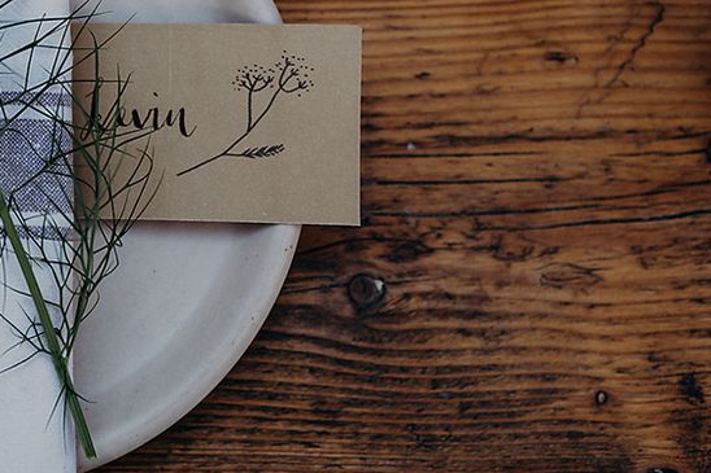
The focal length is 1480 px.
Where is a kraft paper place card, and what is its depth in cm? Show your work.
Position in the image: (234, 117)
Opposite edges: (78, 68), (358, 156)
Span in the image = sqrt((358 - 78)**2 + (156 - 68)**2) = 294 px
Actual span ~ 9.4 cm
Depth = focal length * actual span / span in the image = 1480 * 9.4 / 294 = 47.3 cm
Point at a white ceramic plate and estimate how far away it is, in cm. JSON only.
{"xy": [166, 265], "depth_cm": 47.8}
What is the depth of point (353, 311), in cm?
49.9
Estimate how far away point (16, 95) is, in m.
0.450
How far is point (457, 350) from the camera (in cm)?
49.9
